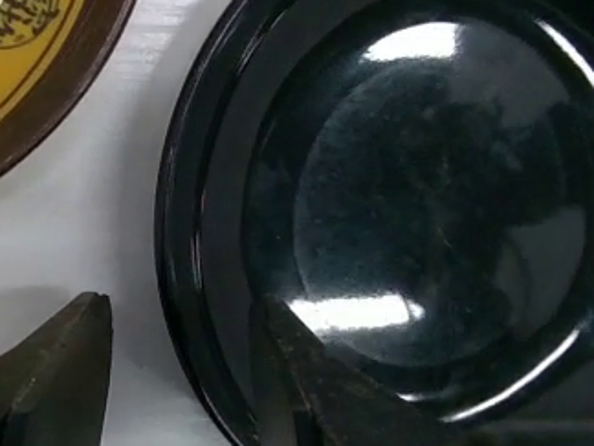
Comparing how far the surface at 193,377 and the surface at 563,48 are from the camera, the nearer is the surface at 193,377.
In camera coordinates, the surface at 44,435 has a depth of four inches.
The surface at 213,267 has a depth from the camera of six inches.
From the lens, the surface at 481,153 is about seven inches away.
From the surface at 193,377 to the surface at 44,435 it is two inches.
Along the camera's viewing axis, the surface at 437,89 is seven inches out.
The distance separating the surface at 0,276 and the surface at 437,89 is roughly four inches.
